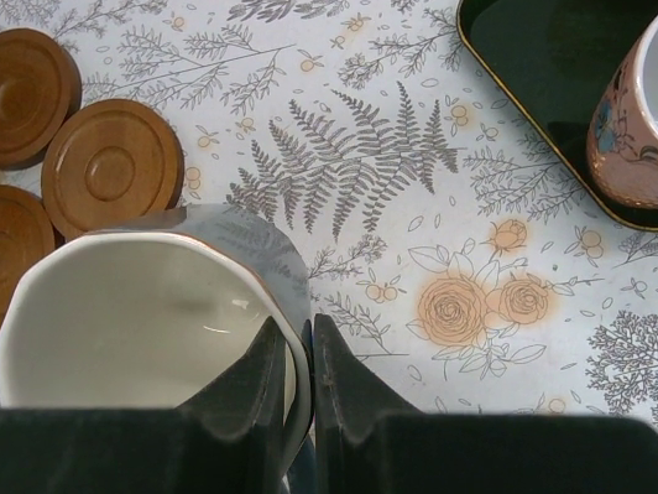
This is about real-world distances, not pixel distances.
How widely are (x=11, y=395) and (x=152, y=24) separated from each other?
0.319 m

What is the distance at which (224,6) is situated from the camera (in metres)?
0.352

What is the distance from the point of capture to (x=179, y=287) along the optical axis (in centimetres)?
17.7

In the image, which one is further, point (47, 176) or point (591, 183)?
point (47, 176)

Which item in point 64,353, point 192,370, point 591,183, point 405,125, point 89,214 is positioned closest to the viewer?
point 64,353

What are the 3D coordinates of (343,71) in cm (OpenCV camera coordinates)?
(0.9, -11.7, 32.8)

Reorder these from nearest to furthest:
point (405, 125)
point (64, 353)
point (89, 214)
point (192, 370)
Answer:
point (64, 353), point (192, 370), point (405, 125), point (89, 214)

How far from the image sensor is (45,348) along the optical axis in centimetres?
12.9

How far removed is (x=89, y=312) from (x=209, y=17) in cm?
28.1

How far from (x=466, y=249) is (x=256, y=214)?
0.135 m

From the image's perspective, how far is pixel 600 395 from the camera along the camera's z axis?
0.894ft

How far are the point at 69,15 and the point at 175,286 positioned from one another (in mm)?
316

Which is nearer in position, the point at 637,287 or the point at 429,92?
the point at 637,287

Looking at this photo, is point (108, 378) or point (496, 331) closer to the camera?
point (108, 378)

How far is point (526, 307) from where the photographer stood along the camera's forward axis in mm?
286

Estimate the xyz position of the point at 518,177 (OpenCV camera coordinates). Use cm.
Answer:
(11.4, -4.1, 29.8)

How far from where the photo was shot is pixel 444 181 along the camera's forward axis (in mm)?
306

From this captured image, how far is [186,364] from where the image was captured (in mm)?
178

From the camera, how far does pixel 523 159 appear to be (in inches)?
11.79

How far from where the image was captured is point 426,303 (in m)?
0.296

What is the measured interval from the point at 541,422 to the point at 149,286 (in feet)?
0.501

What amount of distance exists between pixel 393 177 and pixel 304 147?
0.062 meters

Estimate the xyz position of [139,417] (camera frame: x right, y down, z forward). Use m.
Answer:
(-0.013, 0.012, 0.033)
